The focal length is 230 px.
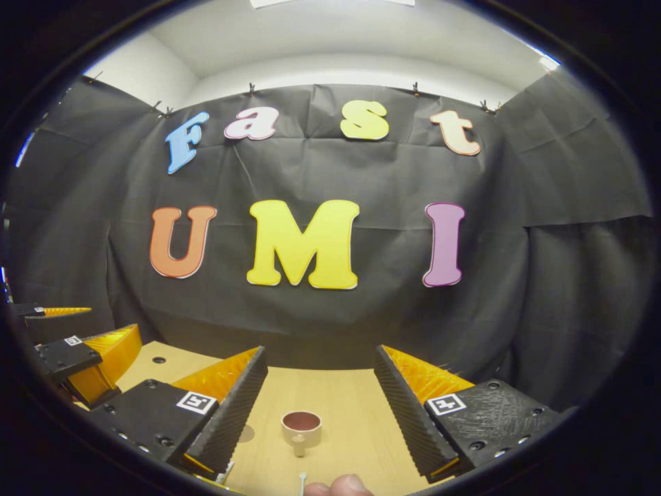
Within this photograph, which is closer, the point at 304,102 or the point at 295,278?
the point at 295,278

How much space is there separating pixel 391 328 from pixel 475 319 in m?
0.36

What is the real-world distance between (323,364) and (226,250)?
0.56 m

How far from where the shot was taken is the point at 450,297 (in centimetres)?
70.0

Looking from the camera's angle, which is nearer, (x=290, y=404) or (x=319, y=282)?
(x=290, y=404)

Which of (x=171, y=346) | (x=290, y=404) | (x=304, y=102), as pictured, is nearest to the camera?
(x=290, y=404)

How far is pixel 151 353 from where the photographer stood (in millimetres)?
523

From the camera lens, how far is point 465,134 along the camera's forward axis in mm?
776

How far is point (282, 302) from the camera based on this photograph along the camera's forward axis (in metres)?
0.68

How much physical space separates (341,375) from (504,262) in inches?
31.63

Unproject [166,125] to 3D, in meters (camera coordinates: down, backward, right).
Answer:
(-0.739, -0.729, -0.850)

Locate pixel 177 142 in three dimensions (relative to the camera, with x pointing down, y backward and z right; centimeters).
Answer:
(-56.6, -72.4, -70.5)

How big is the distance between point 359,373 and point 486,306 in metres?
0.57

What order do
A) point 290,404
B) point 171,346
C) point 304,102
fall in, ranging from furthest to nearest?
point 304,102
point 171,346
point 290,404

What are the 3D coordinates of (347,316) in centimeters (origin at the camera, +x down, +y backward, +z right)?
(25.2, -68.2, 5.6)

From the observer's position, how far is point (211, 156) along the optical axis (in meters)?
0.73

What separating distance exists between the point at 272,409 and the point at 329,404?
0.521ft

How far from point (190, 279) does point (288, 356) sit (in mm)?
463

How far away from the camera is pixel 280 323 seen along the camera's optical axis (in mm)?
671

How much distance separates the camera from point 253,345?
0.66 metres

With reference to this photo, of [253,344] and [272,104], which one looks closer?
[253,344]

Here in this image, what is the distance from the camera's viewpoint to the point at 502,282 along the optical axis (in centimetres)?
69.0

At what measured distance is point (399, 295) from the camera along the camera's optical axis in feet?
2.27
